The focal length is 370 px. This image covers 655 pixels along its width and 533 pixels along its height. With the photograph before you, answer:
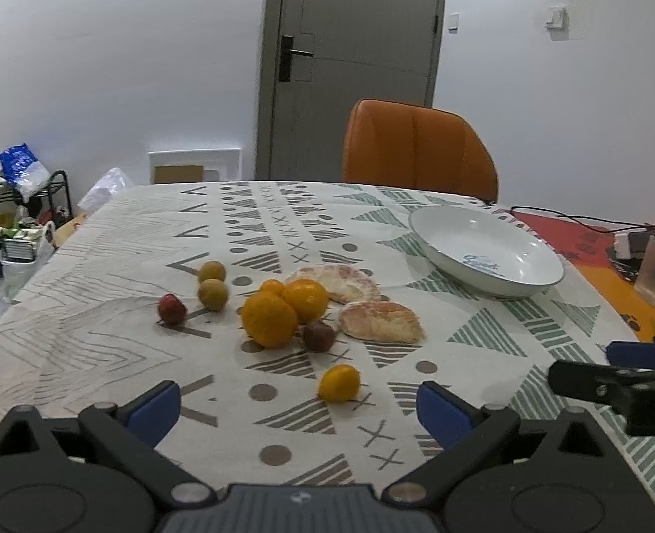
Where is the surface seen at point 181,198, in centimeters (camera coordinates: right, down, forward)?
(-22.1, -10.8, 53.0)

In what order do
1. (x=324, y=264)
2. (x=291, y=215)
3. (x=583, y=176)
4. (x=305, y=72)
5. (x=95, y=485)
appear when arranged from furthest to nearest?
(x=305, y=72) → (x=583, y=176) → (x=291, y=215) → (x=324, y=264) → (x=95, y=485)

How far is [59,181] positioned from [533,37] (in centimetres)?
221.7

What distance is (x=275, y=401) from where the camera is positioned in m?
0.224

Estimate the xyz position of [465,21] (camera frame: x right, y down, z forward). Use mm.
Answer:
(673, -1173, 1388)

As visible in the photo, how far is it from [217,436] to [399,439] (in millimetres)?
111

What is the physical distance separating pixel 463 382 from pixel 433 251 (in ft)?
0.521

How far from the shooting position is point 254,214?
49.2 centimetres

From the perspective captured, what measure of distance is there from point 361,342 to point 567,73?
4.016 feet

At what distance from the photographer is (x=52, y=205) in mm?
1391

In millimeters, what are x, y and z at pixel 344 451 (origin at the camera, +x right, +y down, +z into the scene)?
(11, 107, 197)

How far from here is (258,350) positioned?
0.265 meters

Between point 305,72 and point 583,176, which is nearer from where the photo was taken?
point 583,176

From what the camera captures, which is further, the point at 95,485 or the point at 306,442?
the point at 306,442

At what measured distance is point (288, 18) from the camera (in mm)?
1450

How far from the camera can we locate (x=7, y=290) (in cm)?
126.0

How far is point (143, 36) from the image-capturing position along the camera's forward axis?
1.320 metres

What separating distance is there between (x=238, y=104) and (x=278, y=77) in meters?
0.229

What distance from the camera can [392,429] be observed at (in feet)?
0.702

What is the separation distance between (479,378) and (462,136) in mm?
866

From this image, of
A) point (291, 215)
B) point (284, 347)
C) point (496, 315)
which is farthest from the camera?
point (291, 215)

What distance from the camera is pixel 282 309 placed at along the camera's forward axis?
0.857 feet

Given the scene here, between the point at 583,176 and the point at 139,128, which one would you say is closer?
the point at 583,176
